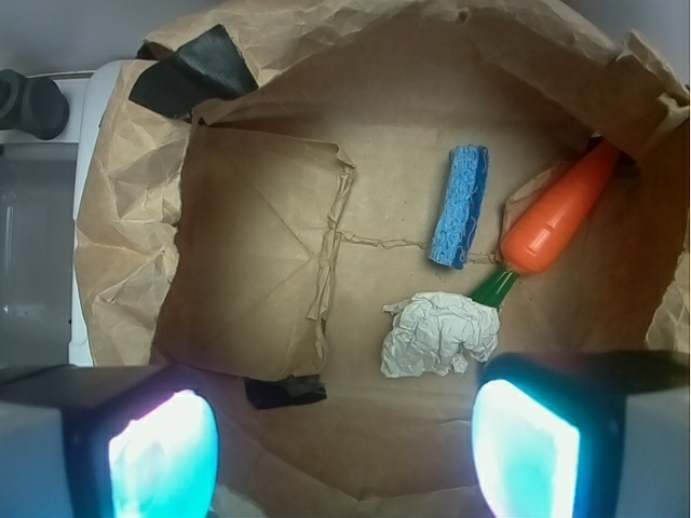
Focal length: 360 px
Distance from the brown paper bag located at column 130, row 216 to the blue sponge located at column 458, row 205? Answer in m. 0.156 m
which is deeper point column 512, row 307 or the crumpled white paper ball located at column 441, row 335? Point column 512, row 307
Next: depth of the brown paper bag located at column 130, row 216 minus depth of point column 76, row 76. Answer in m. -0.121 m
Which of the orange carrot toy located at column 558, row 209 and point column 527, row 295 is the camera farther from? Point column 527, row 295
